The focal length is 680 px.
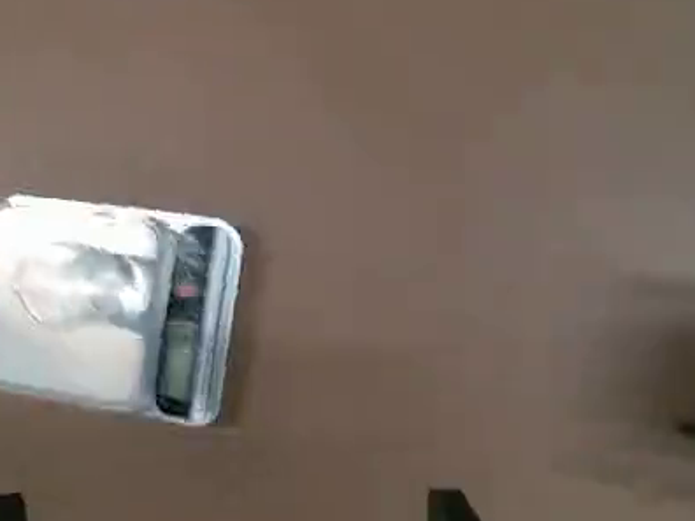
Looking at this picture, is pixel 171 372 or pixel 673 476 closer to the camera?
pixel 673 476

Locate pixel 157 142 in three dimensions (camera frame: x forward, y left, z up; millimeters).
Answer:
(520, 150, 92)

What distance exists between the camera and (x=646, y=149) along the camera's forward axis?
0.458m

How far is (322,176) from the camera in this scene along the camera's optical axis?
49.5 cm

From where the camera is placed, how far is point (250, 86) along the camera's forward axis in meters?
0.511

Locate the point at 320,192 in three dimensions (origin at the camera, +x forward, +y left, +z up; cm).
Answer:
(49.5, 2.1, 5.0)

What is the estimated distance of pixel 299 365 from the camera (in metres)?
0.487

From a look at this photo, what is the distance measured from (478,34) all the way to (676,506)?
12.99 inches

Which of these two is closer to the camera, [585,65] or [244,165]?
[585,65]

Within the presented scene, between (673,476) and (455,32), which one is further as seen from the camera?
(455,32)

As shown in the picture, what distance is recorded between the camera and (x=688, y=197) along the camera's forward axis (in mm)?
451

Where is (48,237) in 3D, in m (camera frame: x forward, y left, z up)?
(0.492, 0.226, 0.017)

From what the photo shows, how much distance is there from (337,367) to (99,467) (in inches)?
8.05

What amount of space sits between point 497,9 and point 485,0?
11mm

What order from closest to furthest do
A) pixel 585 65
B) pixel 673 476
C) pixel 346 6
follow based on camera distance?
1. pixel 673 476
2. pixel 585 65
3. pixel 346 6

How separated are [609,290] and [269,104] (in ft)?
0.881

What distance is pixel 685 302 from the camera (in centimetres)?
44.5

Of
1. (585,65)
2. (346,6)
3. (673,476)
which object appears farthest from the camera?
(346,6)

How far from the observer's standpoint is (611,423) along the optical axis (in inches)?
17.62

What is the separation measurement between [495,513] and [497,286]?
0.485ft

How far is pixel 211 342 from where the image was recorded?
479 millimetres

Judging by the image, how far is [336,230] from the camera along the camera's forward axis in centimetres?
49.0

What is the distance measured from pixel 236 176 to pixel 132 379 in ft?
0.553
